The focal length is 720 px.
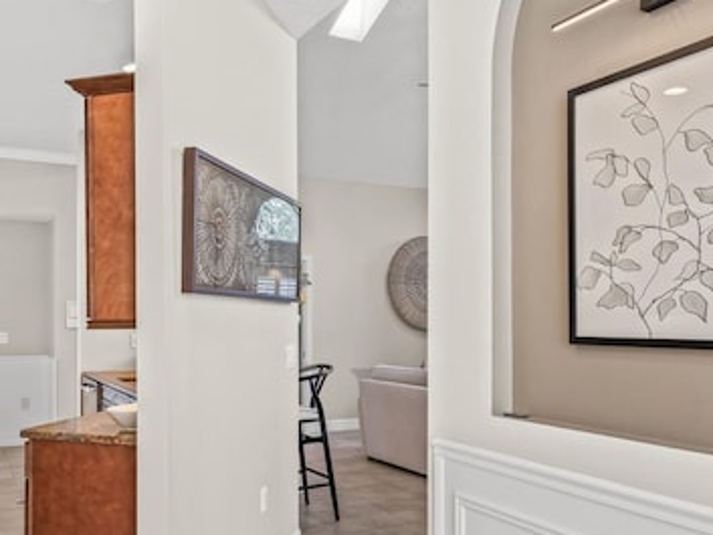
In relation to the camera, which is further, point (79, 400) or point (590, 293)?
point (79, 400)

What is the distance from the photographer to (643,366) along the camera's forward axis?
2008 mm

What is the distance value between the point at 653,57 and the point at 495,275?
772 mm

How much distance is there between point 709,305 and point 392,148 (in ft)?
17.6

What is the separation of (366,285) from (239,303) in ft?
17.0

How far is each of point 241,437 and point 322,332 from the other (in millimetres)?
4830

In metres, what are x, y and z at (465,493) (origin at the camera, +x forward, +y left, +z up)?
(2.41, -0.36, -0.76)

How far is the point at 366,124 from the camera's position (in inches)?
248

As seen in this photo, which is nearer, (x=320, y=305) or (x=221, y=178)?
(x=221, y=178)

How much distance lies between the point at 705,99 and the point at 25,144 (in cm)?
584

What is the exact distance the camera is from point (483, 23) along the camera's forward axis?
2.47 m

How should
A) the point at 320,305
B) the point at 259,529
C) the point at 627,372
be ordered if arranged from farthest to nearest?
the point at 320,305 > the point at 259,529 > the point at 627,372

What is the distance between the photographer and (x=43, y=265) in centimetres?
702

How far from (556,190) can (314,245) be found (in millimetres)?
5809

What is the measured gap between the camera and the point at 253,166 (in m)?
3.33

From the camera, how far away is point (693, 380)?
1879mm

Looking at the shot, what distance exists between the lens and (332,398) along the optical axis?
25.7 ft

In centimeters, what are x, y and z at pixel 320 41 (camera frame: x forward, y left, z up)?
(458, 24, 140)

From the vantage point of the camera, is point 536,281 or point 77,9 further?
point 77,9

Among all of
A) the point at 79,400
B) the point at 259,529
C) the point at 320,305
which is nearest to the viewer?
the point at 259,529

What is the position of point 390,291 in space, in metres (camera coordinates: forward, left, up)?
(8.37, -0.38, -0.29)

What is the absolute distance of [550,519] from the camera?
2100mm

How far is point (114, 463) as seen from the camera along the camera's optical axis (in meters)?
2.54
